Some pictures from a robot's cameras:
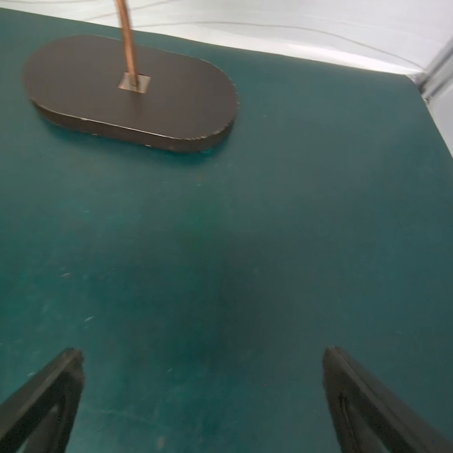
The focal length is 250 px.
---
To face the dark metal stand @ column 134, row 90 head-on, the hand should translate 6.7 centimeters to the left and 8.4 centimeters up.
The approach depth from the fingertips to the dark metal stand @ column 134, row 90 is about 23.0 centimeters.
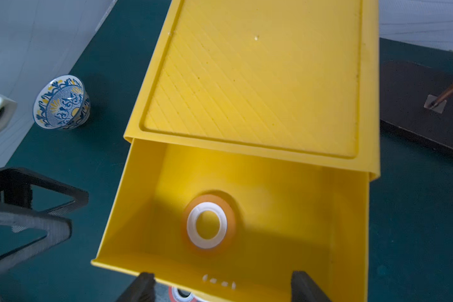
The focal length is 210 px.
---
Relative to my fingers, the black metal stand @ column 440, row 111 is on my right.
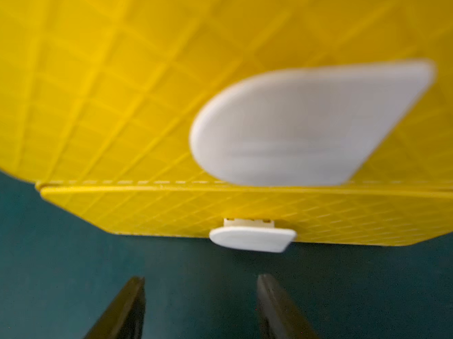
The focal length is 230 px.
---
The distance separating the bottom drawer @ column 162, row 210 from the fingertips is 3.5 centimeters.
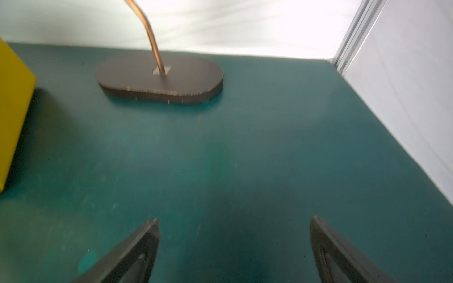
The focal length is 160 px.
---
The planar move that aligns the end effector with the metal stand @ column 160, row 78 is 12.5 centimeters to the left and 5.3 centimeters up.
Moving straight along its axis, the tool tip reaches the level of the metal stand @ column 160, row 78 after 22.6 centimeters.
